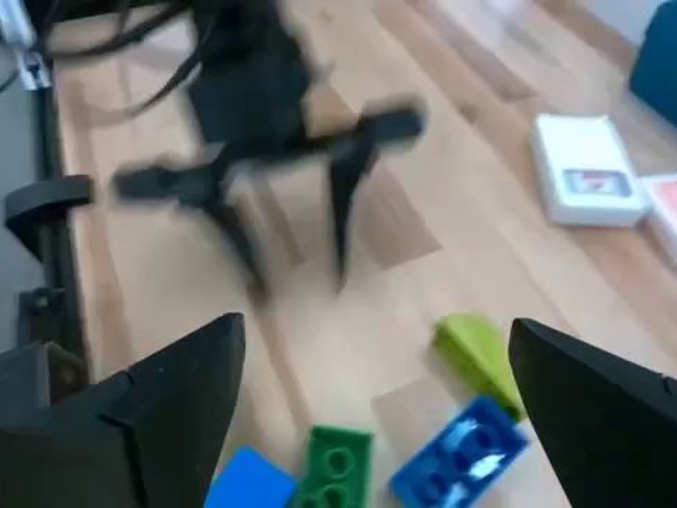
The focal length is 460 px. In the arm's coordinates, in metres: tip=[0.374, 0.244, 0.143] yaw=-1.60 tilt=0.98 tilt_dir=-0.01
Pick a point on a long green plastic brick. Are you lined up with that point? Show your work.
Long green plastic brick: at (337, 466)
Going straight down, the gripper lands at: (363, 456)
Offset right in the image ≈ -0.012 m
Offset up in the image ≈ -0.004 m
Image right, in the arm's axes = (cos(yaw), sin(yaw)) = (cos(-1.60), sin(-1.60)) = (-0.029, -1.000)
Image up, in the arm's axes = (-sin(yaw), cos(yaw)) = (1.000, -0.029)
Move = offset right · image right + offset up · image up = -0.012 · (-0.029, -1.000) + (-0.004) · (1.000, -0.029) = (-0.004, 0.012) m
Goal = tip + move = (0.374, 0.244) + (-0.004, 0.012) = (0.370, 0.256) m
Distance to move = √((-0.004)² + 0.012²) = 0.013 m
Lined up (within 0.02 m)? 0.013 < 0.02, so yes
